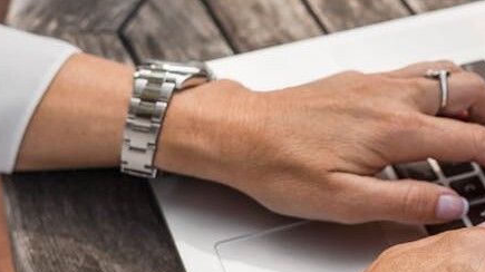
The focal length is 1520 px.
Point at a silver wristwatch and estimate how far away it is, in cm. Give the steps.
Position in the image: (154, 109)
Opposite edges: (125, 173), (175, 62)
Size in the image = √((175 − 125)² + (173 − 62)²) = 122 px
Physical size ≈ 5.5 cm
Distance = focal length × physical size ÷ size in the image = 1520 × 5.5 ÷ 122 = 68.5 cm
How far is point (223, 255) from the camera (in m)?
0.661
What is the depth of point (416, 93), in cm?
68.8
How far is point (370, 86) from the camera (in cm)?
68.8
